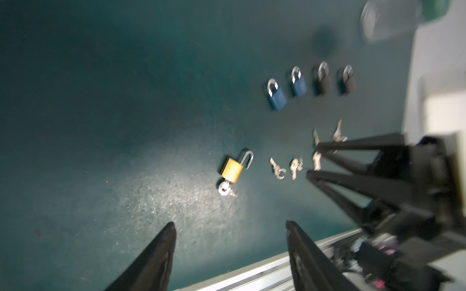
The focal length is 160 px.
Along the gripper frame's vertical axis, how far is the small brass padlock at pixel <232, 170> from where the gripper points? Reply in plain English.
The gripper's vertical error to the small brass padlock at pixel <232, 170>, expressed in its own frame, is 4.2 cm down.
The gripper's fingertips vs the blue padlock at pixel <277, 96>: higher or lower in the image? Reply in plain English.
In the image, the gripper's fingertips appear lower than the blue padlock at pixel <277, 96>.
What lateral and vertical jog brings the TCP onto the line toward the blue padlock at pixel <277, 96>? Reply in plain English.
Centering the claw on the blue padlock at pixel <277, 96> means moving it 7.4 cm to the right and 3.2 cm up.
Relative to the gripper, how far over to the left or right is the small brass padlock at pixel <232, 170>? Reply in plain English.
The side-to-side move that centers the gripper on the small brass padlock at pixel <232, 170> is 0.5 cm to the right.
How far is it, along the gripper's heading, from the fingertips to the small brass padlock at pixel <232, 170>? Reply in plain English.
The approach depth from the fingertips to the small brass padlock at pixel <232, 170> is about 11.4 cm.
